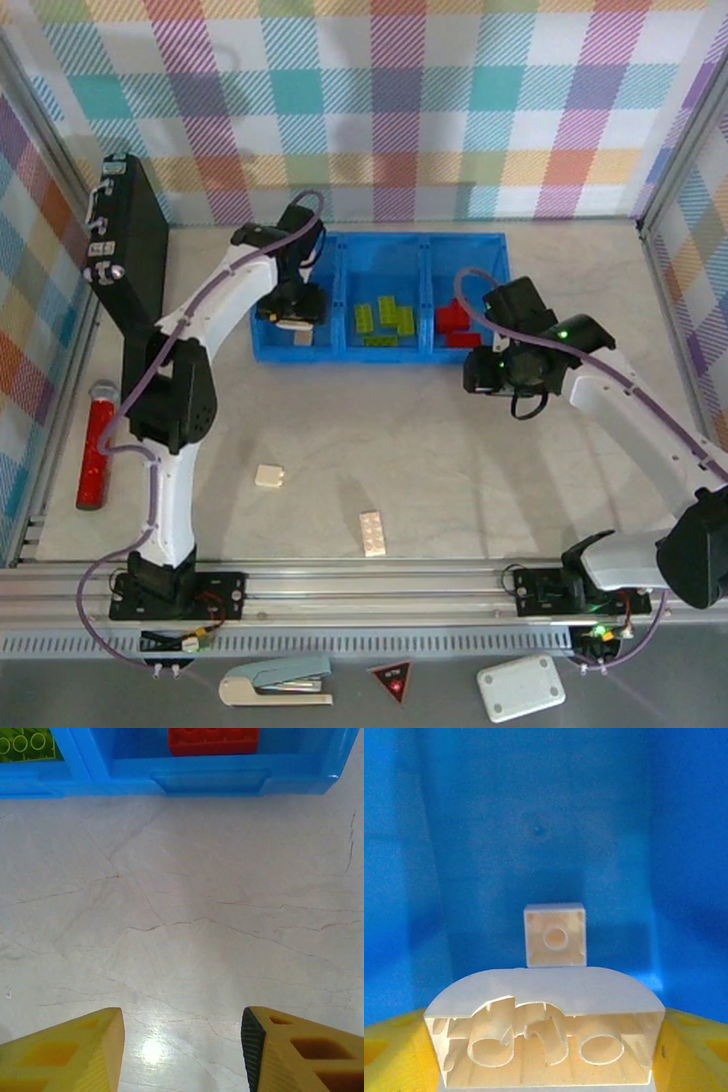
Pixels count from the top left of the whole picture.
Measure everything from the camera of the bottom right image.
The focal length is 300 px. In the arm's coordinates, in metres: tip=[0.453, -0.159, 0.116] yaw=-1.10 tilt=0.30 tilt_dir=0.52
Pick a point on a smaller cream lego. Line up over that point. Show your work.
Smaller cream lego: at (555, 935)
Spot straight below the gripper: (544, 1023)
Gap right in the picture ≈ 0.005 m
Gap up in the picture ≈ 0.012 m
Picture right, in the arm's axes = (cos(yaw), sin(yaw)) = (cos(-1.10), sin(-1.10)) = (0.454, -0.891)
Picture up, in the arm's axes = (-sin(yaw), cos(yaw)) = (0.891, 0.454)
Move = gap right × picture right + gap up × picture up = 0.005 × (0.454, -0.891) + 0.012 × (0.891, 0.454) = (0.013, 0.001) m
Goal = tip + move = (0.453, -0.159) + (0.013, 0.001) = (0.466, -0.158) m
Distance to move = √(0.013² + 0.001²) = 0.013 m
Lined up before the move (within 0.02 m)? 0.013 < 0.02, so yes
